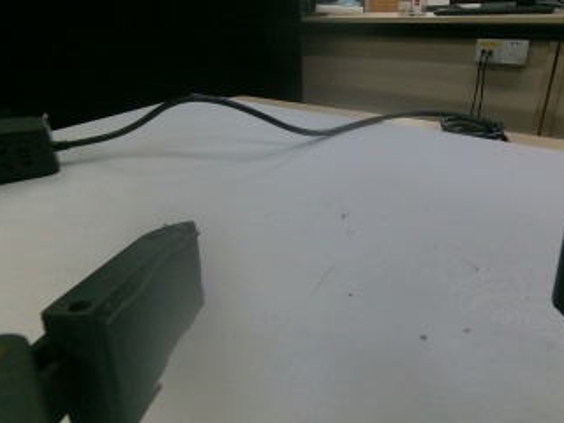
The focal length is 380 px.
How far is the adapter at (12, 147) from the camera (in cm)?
34.4
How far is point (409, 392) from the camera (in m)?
0.16
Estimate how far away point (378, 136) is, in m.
0.45
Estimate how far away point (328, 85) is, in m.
1.77
